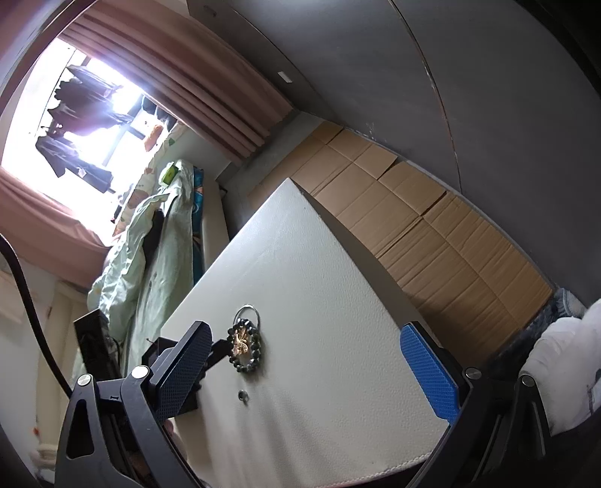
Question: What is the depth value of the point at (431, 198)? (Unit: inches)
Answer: Approximately 24.7 inches.

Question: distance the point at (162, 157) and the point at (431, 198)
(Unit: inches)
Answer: Approximately 67.8 inches.

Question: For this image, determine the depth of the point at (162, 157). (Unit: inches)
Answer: Approximately 53.7 inches.

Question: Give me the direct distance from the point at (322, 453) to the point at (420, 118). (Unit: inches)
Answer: Approximately 26.1 inches.

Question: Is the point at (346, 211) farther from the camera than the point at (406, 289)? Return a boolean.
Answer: True

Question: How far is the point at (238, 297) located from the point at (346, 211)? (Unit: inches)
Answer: Approximately 25.0 inches.

